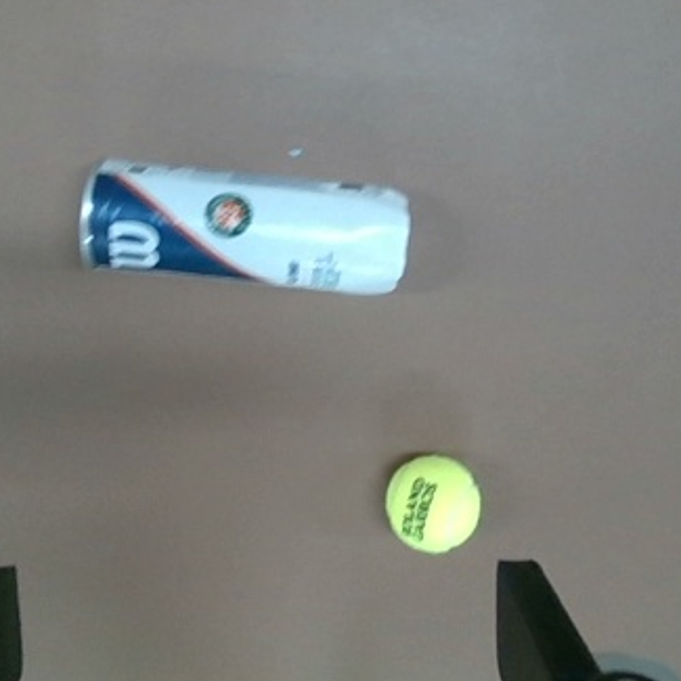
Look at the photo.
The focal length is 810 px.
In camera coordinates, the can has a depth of 52.2cm.
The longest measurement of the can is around 21.2cm.
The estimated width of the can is 7.0cm.
